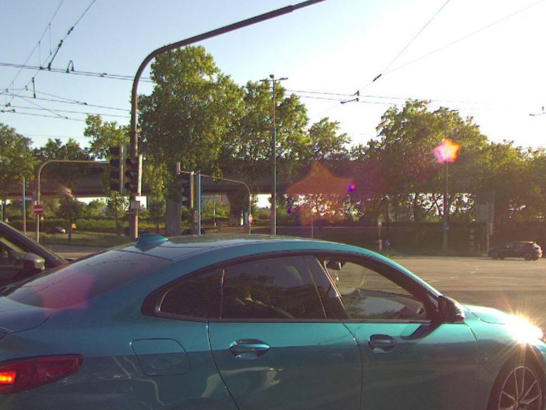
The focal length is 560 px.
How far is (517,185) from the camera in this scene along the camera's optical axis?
231 ft

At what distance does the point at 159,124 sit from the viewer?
4760cm

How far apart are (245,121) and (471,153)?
3080 centimetres

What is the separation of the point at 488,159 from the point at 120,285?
74068 mm

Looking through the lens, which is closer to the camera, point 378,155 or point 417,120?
point 417,120

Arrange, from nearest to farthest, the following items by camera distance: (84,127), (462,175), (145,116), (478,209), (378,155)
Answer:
(145,116), (84,127), (478,209), (462,175), (378,155)

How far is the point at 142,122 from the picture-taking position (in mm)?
49568

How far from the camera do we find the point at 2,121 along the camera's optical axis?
2837 inches

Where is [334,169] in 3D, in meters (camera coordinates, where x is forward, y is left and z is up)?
(80.11, -8.41, 4.74)

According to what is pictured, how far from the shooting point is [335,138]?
77.7 m

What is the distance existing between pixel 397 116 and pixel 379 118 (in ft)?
12.8

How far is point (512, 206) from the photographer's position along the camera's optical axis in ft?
225

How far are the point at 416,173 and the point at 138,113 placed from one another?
3544cm

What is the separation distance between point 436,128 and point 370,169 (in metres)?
9.30

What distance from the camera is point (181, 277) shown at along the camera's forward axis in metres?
2.61

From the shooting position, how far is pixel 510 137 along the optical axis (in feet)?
238

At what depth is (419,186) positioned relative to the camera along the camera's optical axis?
70417mm

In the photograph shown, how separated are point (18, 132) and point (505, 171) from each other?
203 ft

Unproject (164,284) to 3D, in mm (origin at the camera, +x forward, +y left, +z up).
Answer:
(2679, 530, -369)

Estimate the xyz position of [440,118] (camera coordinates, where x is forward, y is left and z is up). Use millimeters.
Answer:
(70129, -19962, 9895)

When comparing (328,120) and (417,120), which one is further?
(328,120)

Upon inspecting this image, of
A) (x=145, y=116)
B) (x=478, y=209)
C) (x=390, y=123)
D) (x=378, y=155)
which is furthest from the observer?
(x=378, y=155)

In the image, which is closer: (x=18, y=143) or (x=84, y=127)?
(x=84, y=127)
